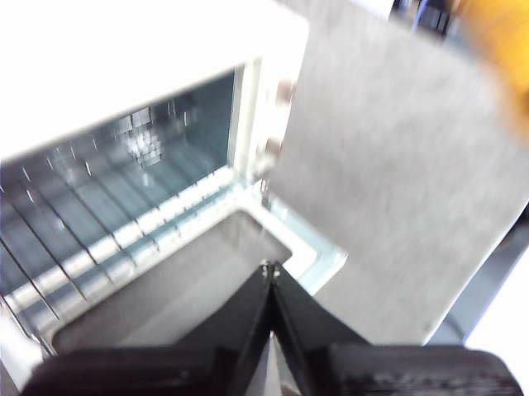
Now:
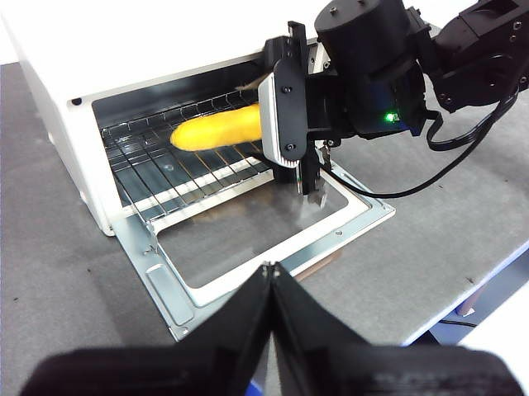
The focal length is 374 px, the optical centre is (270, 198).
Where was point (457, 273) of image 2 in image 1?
[412, 321]
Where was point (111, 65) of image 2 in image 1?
out of view
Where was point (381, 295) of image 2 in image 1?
hidden
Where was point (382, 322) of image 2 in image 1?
out of view
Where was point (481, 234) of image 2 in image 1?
[432, 267]
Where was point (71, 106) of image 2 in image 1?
out of view
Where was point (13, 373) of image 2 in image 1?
out of view
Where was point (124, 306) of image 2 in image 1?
out of view
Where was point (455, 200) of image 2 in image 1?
[402, 227]
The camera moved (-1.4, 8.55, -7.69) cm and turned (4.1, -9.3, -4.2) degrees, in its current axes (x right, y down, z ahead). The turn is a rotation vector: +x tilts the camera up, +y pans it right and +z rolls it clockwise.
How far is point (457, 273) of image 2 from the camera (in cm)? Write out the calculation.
Match in image 1: (412, 321)
Lens distortion: small
Without the rotation = (412, 321) rotated by (-4.1, 9.3, 4.2) degrees = (480, 376)
Disparity in y = 376 − 273 = 103 px
Pixels from centre = 376 − 198 = 178 px
Depth = (focal length × move down − pixels from centre × move ahead) ÷ disparity = (374 × 8.55 − 178 × (-7.69)) ÷ 103 = (3197.7 − (-1368.82)) ÷ 103 = 4566.52 ÷ 103 = 44.3 cm
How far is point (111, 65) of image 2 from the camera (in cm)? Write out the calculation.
Match in image 1: out of view, so can't triangulate
Depth ≈ 32.1 cm
